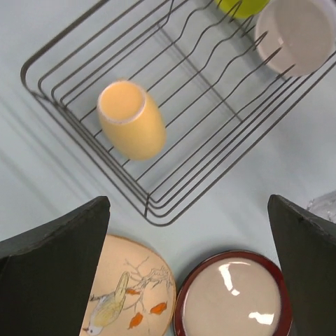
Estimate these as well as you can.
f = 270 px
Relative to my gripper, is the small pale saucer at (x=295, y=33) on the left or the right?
Right.
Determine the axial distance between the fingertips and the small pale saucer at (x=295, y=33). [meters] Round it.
0.33 m.
